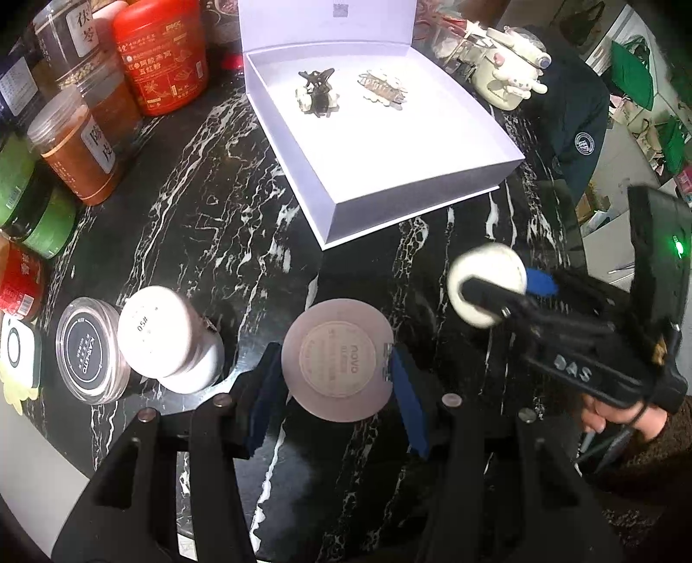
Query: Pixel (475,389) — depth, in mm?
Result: About 182 mm.
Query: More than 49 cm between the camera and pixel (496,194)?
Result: Nope.
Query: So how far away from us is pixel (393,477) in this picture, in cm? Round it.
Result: About 15 cm.
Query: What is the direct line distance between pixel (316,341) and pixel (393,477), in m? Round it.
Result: About 0.14 m.
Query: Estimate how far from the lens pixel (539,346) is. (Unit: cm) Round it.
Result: About 10 cm.
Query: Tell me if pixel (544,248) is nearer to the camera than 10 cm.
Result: Nope.
